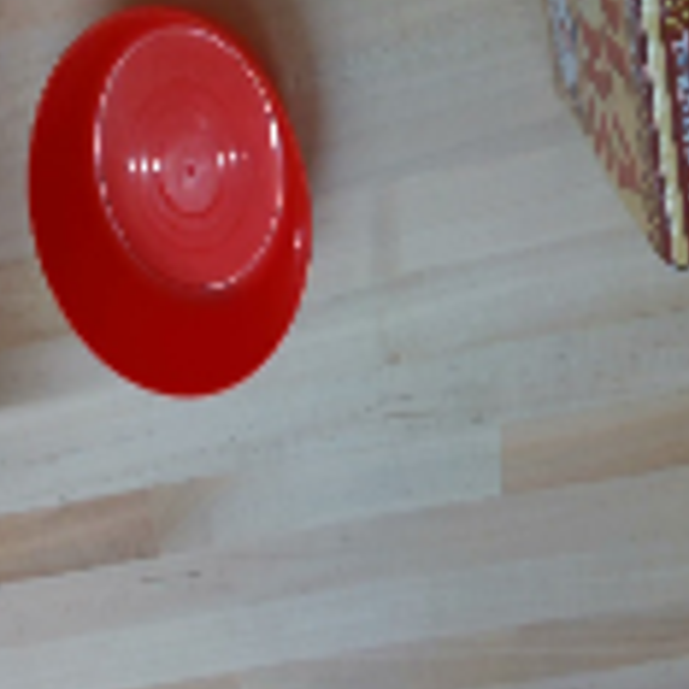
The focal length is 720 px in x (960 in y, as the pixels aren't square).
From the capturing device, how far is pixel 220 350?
0.344 m

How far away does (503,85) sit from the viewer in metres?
0.338

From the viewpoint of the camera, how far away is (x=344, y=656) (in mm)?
445

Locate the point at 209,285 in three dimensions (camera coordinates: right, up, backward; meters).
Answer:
(-0.067, 0.022, -0.359)

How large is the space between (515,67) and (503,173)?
3.7cm

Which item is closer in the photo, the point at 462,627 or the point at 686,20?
the point at 686,20

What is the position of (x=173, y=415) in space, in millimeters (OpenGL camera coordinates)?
(-92, -28, -391)

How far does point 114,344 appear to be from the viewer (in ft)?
1.109

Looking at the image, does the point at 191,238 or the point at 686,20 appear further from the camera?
the point at 191,238

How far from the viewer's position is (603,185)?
1.160ft

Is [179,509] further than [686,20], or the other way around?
[179,509]

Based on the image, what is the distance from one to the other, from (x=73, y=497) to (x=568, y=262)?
28.2cm

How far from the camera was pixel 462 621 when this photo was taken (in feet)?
1.437

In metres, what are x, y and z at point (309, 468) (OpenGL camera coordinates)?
(-0.020, -0.052, -0.405)

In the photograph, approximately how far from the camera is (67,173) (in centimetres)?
33.4

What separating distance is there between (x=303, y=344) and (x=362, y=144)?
8.5cm

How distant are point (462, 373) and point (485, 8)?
0.138 m

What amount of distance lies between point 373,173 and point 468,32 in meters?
0.064

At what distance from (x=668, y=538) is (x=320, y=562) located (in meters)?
0.197

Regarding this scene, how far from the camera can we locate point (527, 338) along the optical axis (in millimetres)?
379

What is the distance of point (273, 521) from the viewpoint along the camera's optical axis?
0.416 meters
